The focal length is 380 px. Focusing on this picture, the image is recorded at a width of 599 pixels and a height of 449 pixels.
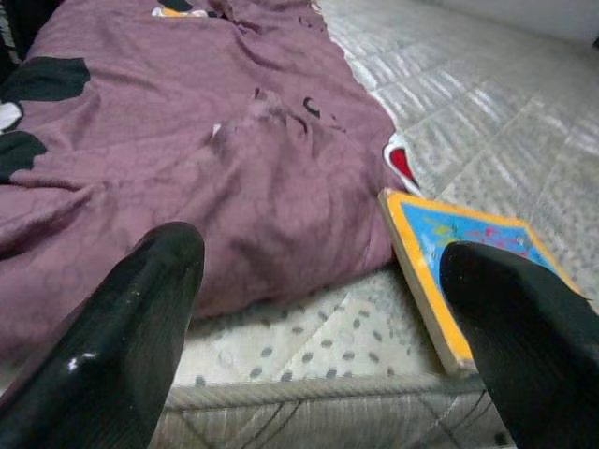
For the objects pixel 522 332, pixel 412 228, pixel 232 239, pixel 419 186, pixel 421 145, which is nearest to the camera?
pixel 522 332

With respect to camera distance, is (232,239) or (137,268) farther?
(232,239)

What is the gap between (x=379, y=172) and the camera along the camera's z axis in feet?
1.132

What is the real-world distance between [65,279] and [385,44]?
833 millimetres

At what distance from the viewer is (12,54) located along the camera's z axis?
920 mm

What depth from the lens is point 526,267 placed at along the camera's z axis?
7.4 cm

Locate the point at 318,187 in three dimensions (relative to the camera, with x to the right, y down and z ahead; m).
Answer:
(0.009, -0.024, 0.254)

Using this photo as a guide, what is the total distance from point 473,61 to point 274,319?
0.927 meters

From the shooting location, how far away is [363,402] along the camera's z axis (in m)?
0.229

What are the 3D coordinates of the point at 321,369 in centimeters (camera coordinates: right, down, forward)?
(1.0, 8.9, 23.1)

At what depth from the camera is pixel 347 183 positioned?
0.921 ft

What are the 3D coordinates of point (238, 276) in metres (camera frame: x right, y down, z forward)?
(-0.035, 0.028, 0.200)

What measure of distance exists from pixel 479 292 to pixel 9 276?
0.607 ft

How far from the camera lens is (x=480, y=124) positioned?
620 millimetres

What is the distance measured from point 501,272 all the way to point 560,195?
1.723 ft

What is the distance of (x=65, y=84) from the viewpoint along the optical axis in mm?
369

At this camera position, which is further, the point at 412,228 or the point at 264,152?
the point at 412,228

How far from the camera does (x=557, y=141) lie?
65.6 cm

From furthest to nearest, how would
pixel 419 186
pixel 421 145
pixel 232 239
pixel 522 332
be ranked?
pixel 421 145
pixel 419 186
pixel 232 239
pixel 522 332

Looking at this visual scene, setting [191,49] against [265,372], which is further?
[191,49]

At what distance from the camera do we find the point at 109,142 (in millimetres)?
302

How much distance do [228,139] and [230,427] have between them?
160 millimetres

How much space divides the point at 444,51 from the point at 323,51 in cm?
48.3
